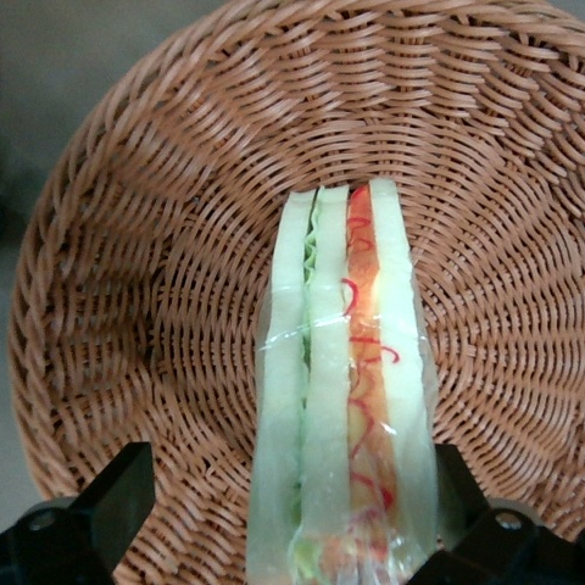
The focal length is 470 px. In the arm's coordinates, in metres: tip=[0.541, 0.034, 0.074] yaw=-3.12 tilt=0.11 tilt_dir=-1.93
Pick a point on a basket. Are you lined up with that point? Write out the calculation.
Basket: at (556, 176)
Where the gripper would land: (296, 450)
Offset right in the picture ≈ 0.119 m
Offset up in the picture ≈ 0.104 m
Picture right, in the arm's axes = (cos(yaw), sin(yaw)) = (cos(-3.12), sin(-3.12)) = (-1.000, -0.022)
Picture up, in the arm's axes = (-sin(yaw), cos(yaw)) = (0.022, -1.000)
Move = offset right · picture right + offset up · picture up = 0.119 · (-1.000, -0.022) + 0.104 · (0.022, -1.000) = (-0.117, -0.107) m
Goal = tip + move = (0.541, 0.034) + (-0.117, -0.107) = (0.424, -0.073) m
Distance to move = √((-0.117)² + (-0.107)²) = 0.159 m
Lined up (within 0.02 m)? 0.159 ≥ 0.02, so no
